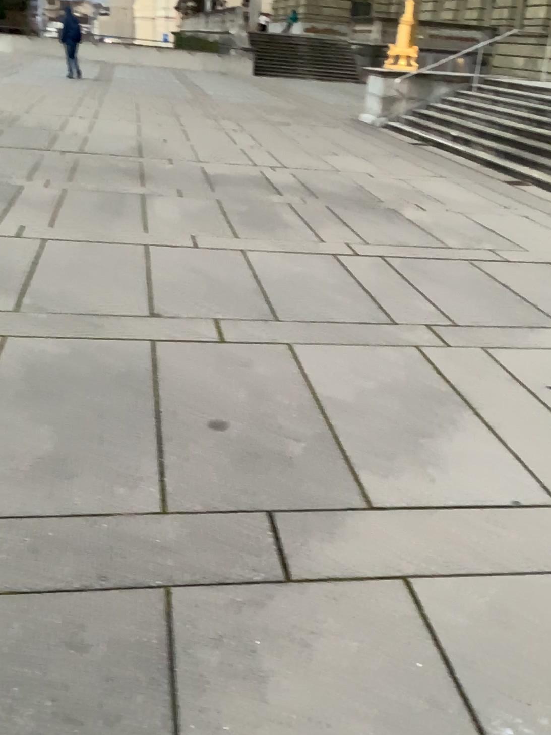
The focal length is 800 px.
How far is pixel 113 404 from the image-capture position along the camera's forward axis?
11.5 ft

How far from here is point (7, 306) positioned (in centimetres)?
458

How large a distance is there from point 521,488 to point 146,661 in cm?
168

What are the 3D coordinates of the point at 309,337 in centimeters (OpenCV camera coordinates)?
(19, -17, 452)

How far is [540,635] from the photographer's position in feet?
7.56

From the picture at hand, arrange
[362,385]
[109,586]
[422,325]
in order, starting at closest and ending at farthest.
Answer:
1. [109,586]
2. [362,385]
3. [422,325]

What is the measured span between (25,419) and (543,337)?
311 cm

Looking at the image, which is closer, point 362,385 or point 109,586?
point 109,586

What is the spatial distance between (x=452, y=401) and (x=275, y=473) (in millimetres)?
1173

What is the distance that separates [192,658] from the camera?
2105mm

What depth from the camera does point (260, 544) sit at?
263 cm

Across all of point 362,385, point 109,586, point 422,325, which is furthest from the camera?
point 422,325

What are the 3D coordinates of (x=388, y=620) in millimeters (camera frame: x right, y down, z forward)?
(331, 737, 2315)

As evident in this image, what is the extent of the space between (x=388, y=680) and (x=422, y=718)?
0.14 meters

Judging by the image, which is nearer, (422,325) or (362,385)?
(362,385)

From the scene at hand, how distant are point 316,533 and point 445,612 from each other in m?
0.53

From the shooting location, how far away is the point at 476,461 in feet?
10.8

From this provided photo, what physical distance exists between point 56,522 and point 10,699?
2.59 feet

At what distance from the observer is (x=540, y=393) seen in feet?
13.2

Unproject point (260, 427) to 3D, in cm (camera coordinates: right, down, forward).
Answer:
(-6, 26, 342)

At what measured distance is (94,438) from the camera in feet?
10.5

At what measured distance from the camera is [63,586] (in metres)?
2.34
